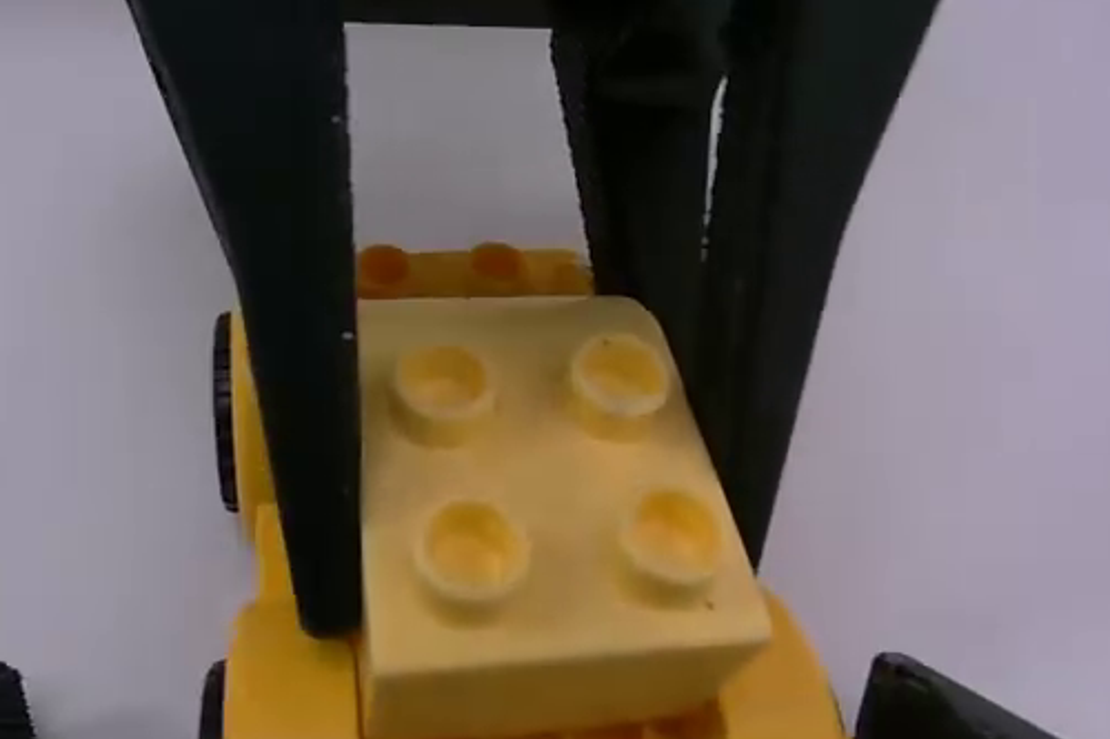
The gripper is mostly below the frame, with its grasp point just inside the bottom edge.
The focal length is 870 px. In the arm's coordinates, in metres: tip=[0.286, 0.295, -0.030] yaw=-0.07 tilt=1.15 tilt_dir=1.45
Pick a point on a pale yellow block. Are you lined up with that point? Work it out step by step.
Pale yellow block: at (556, 493)
Where the gripper would land if lowered vertically: (441, 711)
Gap right in the picture: about 0.007 m
Gap up in the picture: about 0.009 m
Picture right, in the arm's axes = (cos(yaw), sin(yaw)) = (cos(-0.07), sin(-0.07)) = (0.998, -0.070)
Picture up, in the arm's axes = (-sin(yaw), cos(yaw)) = (0.070, 0.998)
Move = gap right * picture right + gap up * picture up = 0.007 * (0.998, -0.070) + 0.009 * (0.070, 0.998) = (0.008, 0.008) m
New position = tip + move = (0.286, 0.295) + (0.008, 0.008) = (0.294, 0.303) m
Distance to move = sqrt(0.008^2 + 0.008^2) = 0.011 m
Lined up (within 0.02 m)? 0.011 < 0.02, so yes
